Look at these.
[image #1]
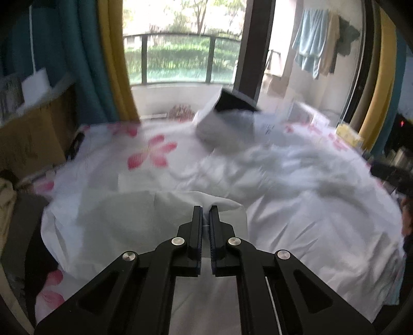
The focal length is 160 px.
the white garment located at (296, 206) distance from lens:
8.5 inches
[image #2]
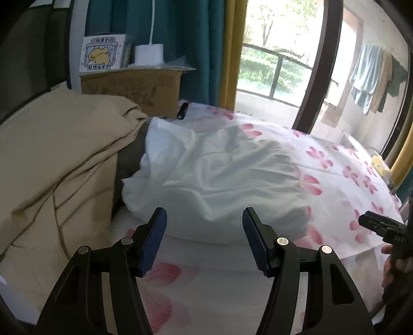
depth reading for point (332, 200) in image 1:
9.3 inches
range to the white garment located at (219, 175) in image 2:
7.4 inches
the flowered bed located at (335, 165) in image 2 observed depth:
14.6 inches
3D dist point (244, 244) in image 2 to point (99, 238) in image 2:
6.6 inches
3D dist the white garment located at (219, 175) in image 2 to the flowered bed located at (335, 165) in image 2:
17.0 inches
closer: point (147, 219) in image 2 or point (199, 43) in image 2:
point (147, 219) in image 2
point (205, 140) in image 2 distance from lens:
9.0 inches
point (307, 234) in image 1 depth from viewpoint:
7.1 inches
